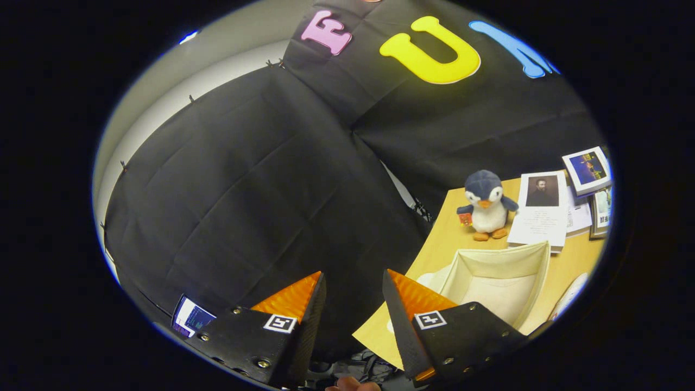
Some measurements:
1. Which of the plush penguin at (x=487, y=205) or the spot at (x=270, y=270) is the shorter distance from the camera?
plush penguin at (x=487, y=205)
2. What's the distance from my viewpoint to the spot at (x=325, y=169) (cm)? Leave out the unit.
84.4
3. Compare the depth of the spot at (x=424, y=268) and the spot at (x=315, y=255). Which is farther?
spot at (x=315, y=255)
4. Which object, the spot at (x=391, y=121) or the spot at (x=225, y=245), has more distance to the camera?
spot at (x=391, y=121)
5. I want to know how far the spot at (x=332, y=142) is from the camera. Report lengths in cm. Leave out the unit.
84.9
